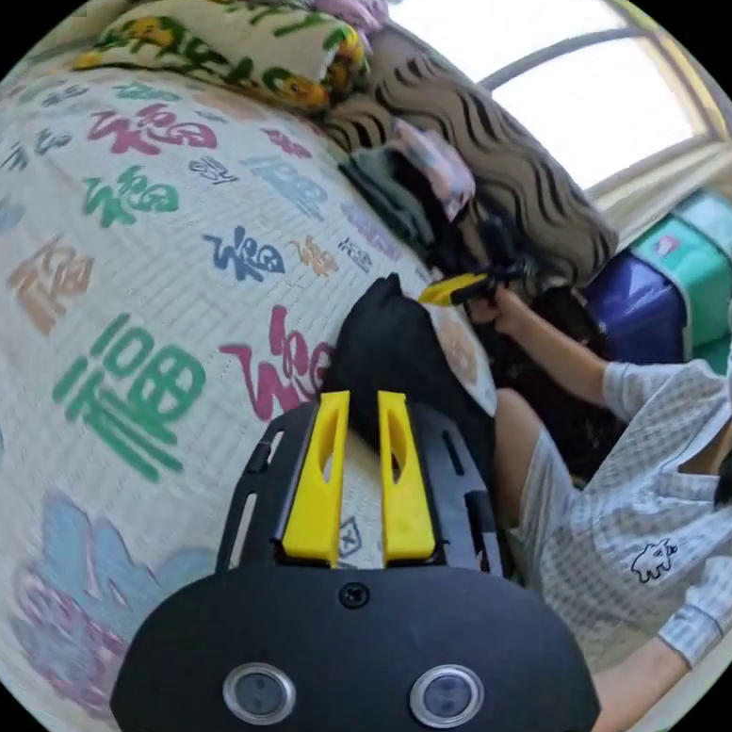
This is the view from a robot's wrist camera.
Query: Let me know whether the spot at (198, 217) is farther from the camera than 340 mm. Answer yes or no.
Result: no
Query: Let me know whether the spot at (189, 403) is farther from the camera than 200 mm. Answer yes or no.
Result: no
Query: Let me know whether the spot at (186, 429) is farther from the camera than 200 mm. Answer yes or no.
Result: no
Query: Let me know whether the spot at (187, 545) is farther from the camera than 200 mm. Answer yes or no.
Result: no
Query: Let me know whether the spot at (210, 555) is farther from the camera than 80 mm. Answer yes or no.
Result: yes
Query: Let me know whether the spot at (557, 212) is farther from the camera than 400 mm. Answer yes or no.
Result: yes
